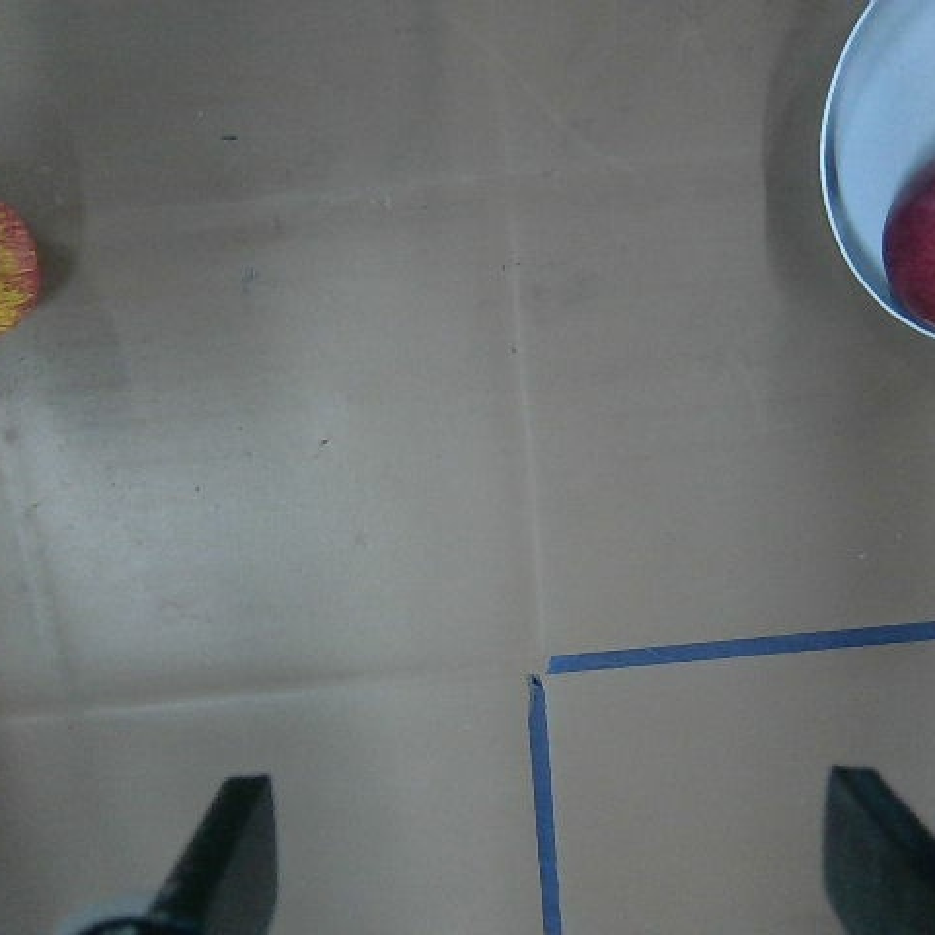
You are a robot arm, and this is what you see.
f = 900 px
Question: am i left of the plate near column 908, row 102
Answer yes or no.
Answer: yes

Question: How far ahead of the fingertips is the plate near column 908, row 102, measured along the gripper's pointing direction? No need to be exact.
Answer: Approximately 0.25 m.

